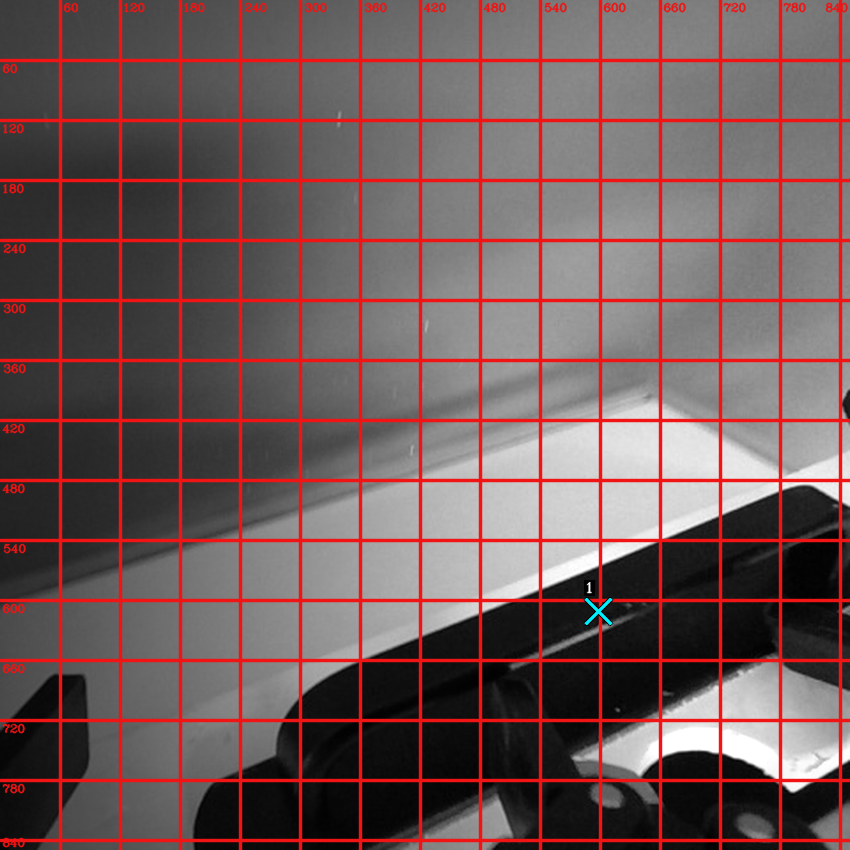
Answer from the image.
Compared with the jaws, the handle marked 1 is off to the right.
